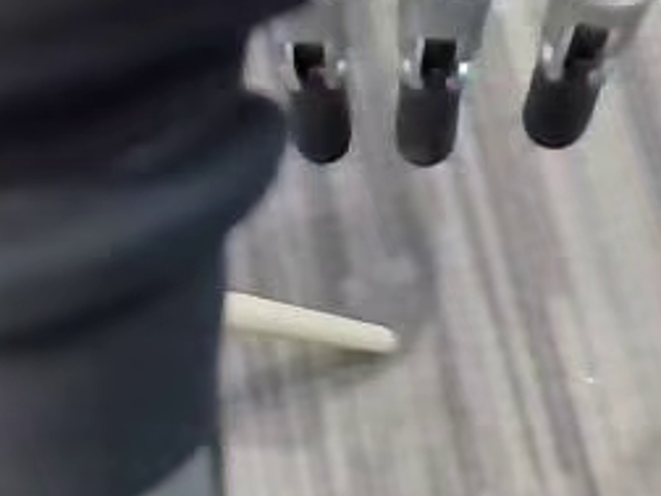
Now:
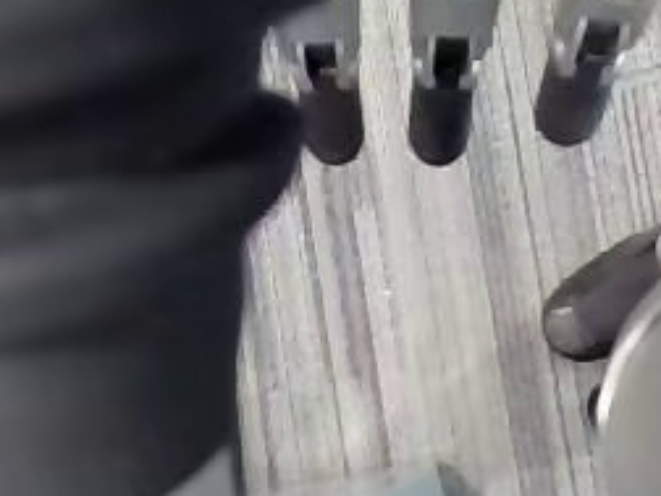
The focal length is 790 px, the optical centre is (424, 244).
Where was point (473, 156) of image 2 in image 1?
out of view
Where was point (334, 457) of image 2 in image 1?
out of view
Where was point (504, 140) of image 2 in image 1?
out of view
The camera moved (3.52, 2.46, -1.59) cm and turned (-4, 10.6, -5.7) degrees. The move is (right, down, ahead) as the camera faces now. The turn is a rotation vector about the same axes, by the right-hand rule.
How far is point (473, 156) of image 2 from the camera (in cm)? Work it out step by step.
Same point in image 1: out of view, so can't triangulate
Estimated depth: about 59.5 cm
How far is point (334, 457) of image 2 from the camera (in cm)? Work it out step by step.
Same point in image 1: out of view, so can't triangulate
Estimated depth: about 61.1 cm
